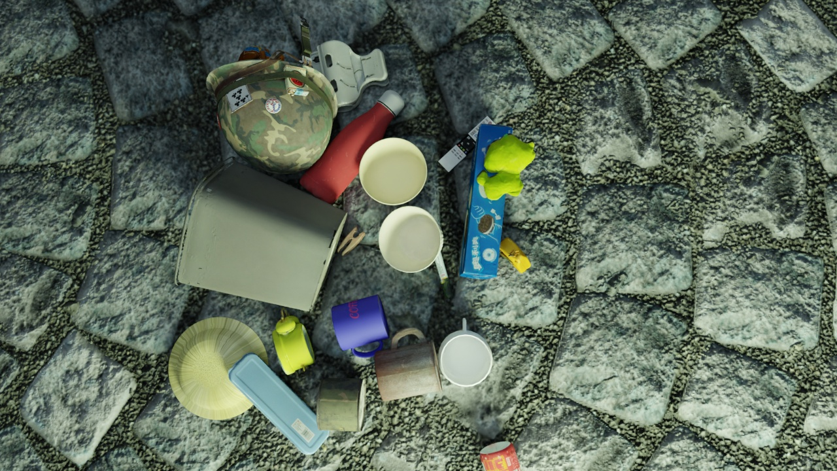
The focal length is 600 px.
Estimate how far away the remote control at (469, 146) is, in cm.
110.7
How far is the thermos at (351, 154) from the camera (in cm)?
108.3
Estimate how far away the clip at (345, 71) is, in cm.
109.7
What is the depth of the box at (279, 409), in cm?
106.2
